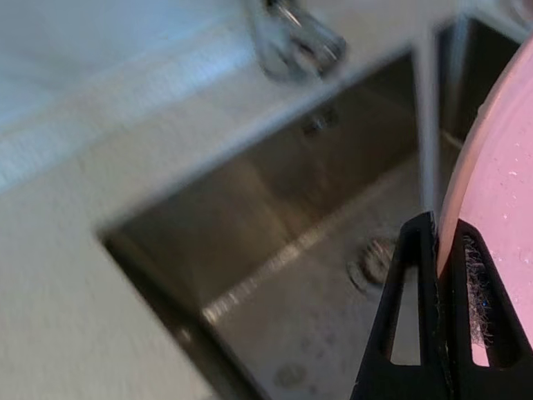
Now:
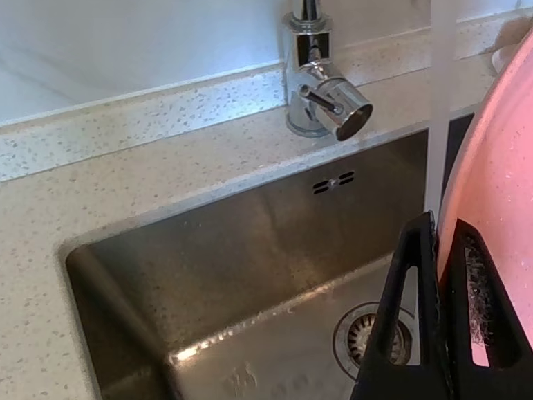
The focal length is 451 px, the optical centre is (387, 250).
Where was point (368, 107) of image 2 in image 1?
[340, 42]
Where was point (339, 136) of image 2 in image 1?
[321, 77]
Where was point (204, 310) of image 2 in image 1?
[227, 264]
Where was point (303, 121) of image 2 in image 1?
[280, 67]
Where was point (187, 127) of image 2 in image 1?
[172, 95]
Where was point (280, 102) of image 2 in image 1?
[251, 51]
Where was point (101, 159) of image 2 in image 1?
[101, 142]
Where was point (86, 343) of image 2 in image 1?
[152, 305]
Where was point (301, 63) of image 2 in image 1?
[268, 10]
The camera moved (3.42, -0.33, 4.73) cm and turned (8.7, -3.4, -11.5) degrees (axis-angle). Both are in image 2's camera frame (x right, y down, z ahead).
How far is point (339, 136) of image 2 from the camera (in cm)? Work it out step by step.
Same point in image 1: (321, 77)
Lens distortion: small
Corrected for the turn = (321, 77) rotated by (-8.7, 3.4, 11.5) degrees = (378, 146)
Disparity in x = 378 - 339 = 39 px
Pixels from centre = 378 - 387 = -9 px
Depth = (focal length · move right - pixels from centre · move ahead) / disparity = (451 · 3.42 - (-9) · 4.73) / 39 = (1542.42 - (-42.57)) / 39 = 1584.99 / 39 = 40.6 cm
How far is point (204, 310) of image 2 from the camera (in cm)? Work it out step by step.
Same point in image 1: (227, 264)
Lens distortion: small
Corrected for the turn = (227, 264) rotated by (-8.7, 3.4, 11.5) degrees = (248, 302)
Disparity in x = 248 - 204 = 44 px
Pixels from centre = 248 - 387 = -139 px
Depth = (focal length · move right - pixels from centre · move ahead) / disparity = (451 · 3.42 - (-139) · 4.73) / 44 = (1542.42 - (-657.47)) / 44 = 2199.89 / 44 = 50.0 cm
